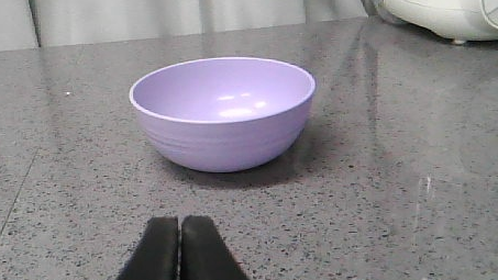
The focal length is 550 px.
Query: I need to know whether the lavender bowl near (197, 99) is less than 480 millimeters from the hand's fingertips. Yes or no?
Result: Yes.
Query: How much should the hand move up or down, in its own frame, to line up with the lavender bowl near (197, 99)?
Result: Down by 73 millimeters.
